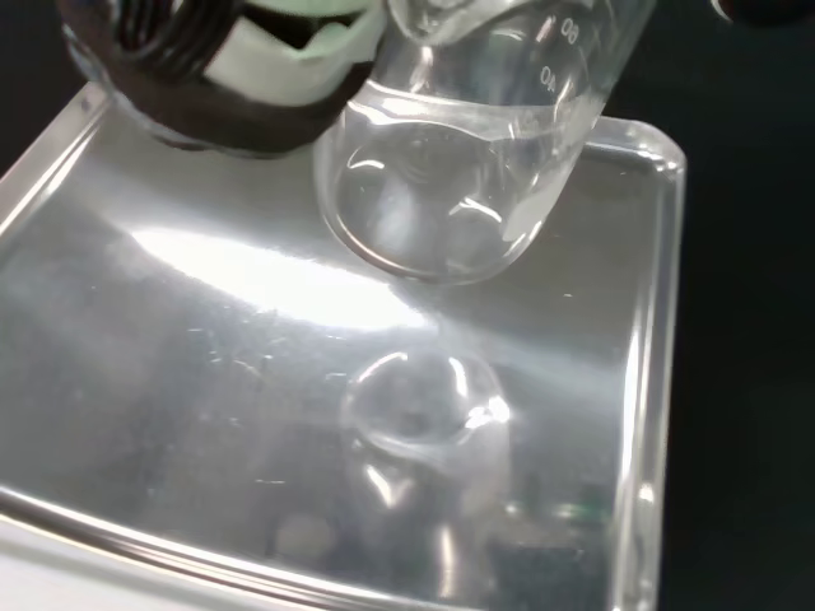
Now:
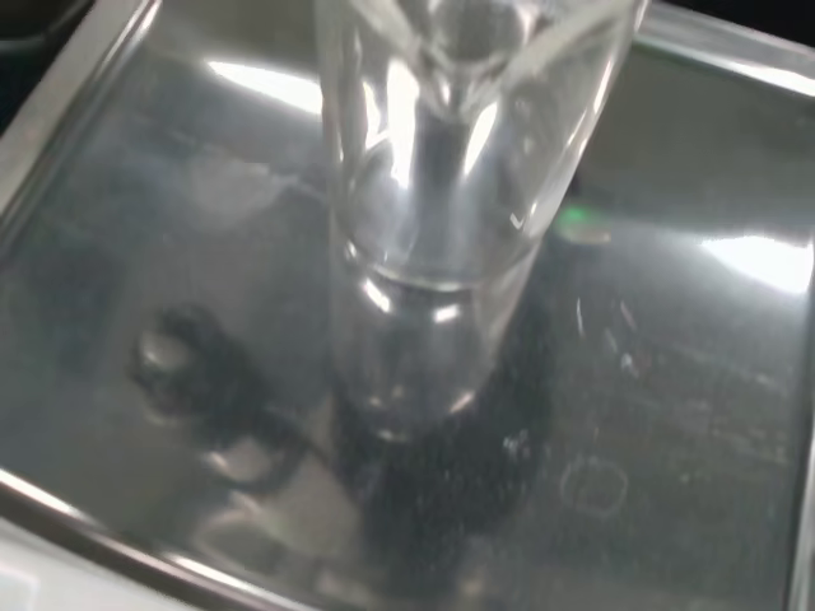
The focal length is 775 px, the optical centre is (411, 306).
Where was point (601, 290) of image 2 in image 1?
[459, 303]
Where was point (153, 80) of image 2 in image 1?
[93, 175]
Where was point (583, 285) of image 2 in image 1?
[444, 300]
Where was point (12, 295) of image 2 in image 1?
out of view
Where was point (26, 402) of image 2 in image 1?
out of view
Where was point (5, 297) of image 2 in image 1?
out of view
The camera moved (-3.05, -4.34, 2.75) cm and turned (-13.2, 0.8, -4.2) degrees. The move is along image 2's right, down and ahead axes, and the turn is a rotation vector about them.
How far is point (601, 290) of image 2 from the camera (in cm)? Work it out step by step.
In image 1: (459, 303)
Lens distortion: small
Without the rotation = (459, 303) rotated by (13.2, -0.8, 4.2) degrees = (456, 125)
Disparity in y = 125 - 290 = -165 px
Pixels from centre = 125 - 306 = -181 px
Depth = (focal length * move down - pixels from centre * move ahead) / disparity = (775 * (-4.34) - (-181) * 2.75) / (-165) = (-3363.5 - (-497.75)) / (-165) = -2865.75 / (-165) = 17.4 cm
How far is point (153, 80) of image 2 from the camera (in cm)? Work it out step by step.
In image 1: (93, 175)
Lens distortion: small
Without the rotation = (93, 175) rotated by (13.2, -0.8, 4.2) degrees = (74, -47)
Disparity in y = -47 - 80 = -127 px
Pixels from centre = -47 - 306 = -353 px
Depth = (focal length * move down - pixels from centre * move ahead) / disparity = (775 * (-4.34) - (-353) * 2.75) / (-127) = (-3363.5 - (-970.75)) / (-127) = -2392.75 / (-127) = 18.8 cm
